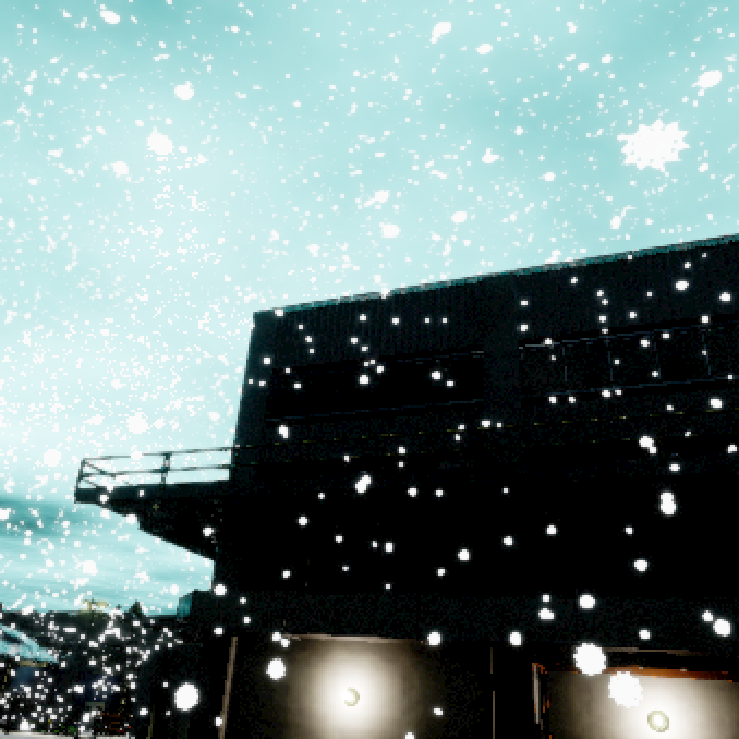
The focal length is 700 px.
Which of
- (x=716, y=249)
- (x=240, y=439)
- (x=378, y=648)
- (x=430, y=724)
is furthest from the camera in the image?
(x=240, y=439)

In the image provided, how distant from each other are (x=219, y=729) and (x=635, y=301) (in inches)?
625

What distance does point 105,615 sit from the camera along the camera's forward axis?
2974 inches

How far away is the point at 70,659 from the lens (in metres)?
66.8

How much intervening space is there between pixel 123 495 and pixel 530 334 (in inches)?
483

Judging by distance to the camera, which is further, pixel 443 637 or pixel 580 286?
pixel 580 286

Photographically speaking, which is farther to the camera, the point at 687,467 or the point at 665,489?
the point at 665,489

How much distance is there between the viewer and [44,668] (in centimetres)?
6764

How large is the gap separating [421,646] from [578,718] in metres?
3.79

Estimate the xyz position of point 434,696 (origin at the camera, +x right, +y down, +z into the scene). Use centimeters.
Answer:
(149, 773, 1707)

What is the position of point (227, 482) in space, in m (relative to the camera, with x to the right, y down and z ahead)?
(-3.65, 2.87, 17.69)

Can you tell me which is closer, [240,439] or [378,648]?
[378,648]

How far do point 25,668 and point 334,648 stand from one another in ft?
210

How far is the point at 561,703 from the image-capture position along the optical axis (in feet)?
52.9

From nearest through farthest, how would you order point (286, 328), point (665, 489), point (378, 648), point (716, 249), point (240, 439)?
1. point (665, 489)
2. point (378, 648)
3. point (716, 249)
4. point (240, 439)
5. point (286, 328)

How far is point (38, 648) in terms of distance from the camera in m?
67.5

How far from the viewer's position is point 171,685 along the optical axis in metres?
28.1

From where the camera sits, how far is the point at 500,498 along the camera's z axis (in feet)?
57.6

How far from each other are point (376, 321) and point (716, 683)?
1284cm

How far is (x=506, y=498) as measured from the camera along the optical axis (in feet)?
57.5

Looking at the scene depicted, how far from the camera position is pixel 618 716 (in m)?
15.7

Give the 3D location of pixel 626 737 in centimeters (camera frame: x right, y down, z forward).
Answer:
(536, 774, 1546)

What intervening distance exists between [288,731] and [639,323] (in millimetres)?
14000
